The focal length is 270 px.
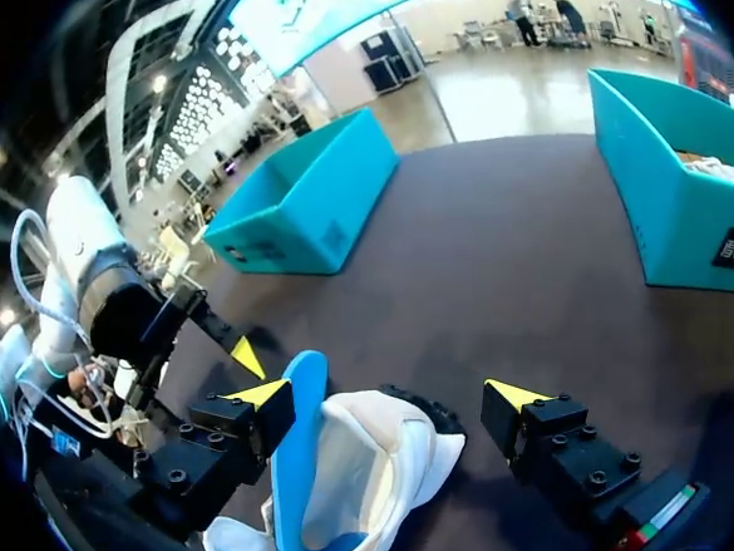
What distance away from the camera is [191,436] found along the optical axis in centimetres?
5.4

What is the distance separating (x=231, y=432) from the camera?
0.061 meters

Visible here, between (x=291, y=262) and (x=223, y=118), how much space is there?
670.2 cm

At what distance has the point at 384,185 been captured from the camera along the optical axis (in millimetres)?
494

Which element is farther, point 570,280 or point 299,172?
point 299,172

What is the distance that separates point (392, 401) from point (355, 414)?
0.032 meters

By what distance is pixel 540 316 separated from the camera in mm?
211

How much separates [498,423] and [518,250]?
0.239 metres

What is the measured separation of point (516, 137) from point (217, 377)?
0.727 m

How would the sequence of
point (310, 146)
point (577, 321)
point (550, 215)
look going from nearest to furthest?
point (577, 321), point (550, 215), point (310, 146)

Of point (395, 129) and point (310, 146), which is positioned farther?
point (395, 129)

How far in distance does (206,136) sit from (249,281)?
6.597 meters

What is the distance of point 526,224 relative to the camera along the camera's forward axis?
27.9 centimetres

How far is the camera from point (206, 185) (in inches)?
212.69

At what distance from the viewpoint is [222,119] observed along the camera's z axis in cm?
485.7

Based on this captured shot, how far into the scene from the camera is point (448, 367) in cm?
23.4

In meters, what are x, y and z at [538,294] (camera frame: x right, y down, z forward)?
(0.171, 0.017, 0.224)

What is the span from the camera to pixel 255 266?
0.527 metres

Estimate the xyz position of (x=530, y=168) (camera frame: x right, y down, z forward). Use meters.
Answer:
(0.247, -0.170, 0.328)

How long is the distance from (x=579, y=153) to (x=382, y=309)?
1.325ft

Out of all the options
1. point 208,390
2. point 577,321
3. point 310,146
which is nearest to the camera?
point 577,321

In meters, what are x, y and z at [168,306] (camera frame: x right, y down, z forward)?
(-0.176, 0.025, 0.184)
